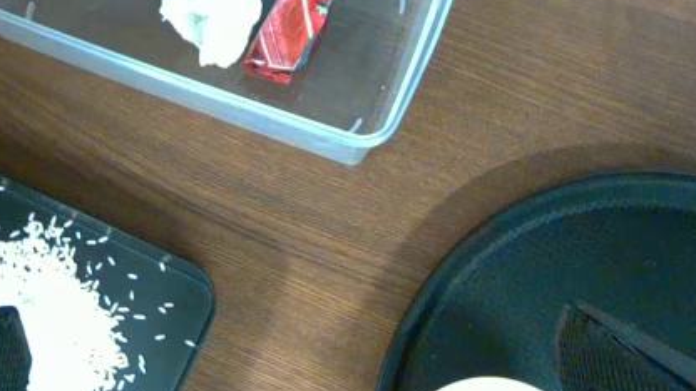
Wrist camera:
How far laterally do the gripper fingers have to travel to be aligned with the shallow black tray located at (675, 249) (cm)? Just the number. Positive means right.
24.9
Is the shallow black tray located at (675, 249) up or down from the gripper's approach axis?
down
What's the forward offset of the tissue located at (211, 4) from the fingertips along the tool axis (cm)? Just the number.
30.7
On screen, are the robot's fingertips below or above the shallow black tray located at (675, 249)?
Below
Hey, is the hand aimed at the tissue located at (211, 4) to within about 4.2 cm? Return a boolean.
False
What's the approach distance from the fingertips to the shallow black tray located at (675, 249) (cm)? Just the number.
21.5
